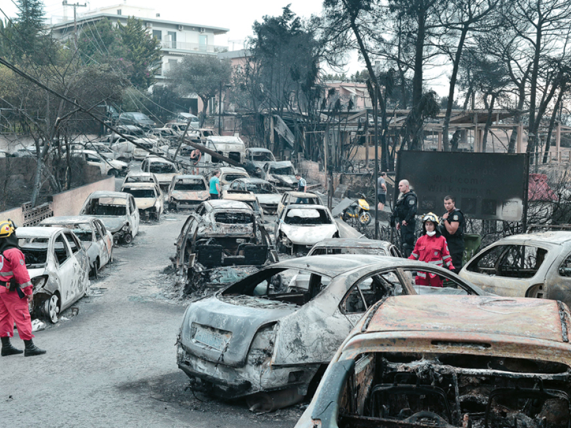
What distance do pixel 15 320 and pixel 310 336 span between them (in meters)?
4.15

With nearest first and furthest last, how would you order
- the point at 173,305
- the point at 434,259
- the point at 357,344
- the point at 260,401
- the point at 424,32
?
1. the point at 357,344
2. the point at 260,401
3. the point at 434,259
4. the point at 173,305
5. the point at 424,32

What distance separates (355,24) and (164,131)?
2038 cm

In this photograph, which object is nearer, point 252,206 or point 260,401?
point 260,401

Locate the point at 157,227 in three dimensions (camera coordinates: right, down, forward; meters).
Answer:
(-4.20, 0.44, 21.64)

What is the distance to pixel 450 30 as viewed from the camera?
29452mm

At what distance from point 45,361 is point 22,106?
20988 mm

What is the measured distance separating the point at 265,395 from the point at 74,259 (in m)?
6.70

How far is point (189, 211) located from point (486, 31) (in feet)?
49.8

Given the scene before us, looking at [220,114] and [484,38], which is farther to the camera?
[220,114]

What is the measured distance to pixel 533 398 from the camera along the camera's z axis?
341 cm

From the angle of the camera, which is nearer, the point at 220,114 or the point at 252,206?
the point at 252,206

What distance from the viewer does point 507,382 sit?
11.6 feet

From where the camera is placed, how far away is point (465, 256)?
482 inches

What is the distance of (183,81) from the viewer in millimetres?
69174

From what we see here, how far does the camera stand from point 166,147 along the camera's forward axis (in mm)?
40689

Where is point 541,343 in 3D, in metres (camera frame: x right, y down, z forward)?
(1.17, 0.59, 3.01)

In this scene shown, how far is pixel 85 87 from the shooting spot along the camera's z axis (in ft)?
103

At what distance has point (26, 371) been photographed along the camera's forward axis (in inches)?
279

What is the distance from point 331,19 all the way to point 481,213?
64.5ft

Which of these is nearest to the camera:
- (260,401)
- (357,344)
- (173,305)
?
(357,344)

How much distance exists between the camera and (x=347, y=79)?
72595 millimetres

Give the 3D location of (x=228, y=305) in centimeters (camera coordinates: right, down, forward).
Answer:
(-51, 81, 589)
